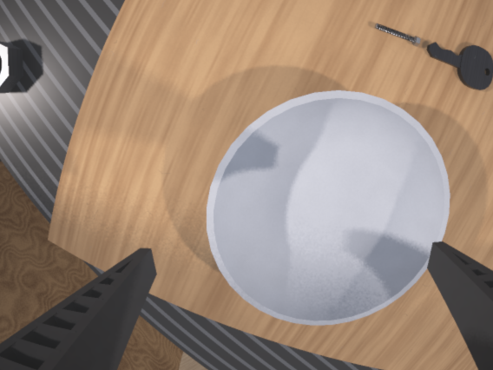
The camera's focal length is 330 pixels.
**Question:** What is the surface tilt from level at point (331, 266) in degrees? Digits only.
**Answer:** 20

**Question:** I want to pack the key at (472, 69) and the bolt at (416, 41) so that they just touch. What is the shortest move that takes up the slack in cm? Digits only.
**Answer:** 0.6

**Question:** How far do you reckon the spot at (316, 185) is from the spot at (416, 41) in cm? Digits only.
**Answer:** 8.6

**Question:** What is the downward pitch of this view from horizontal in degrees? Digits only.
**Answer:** 74

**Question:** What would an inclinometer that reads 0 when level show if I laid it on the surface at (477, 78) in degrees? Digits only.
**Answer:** 0

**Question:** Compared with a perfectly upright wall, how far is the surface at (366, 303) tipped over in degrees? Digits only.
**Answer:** 21

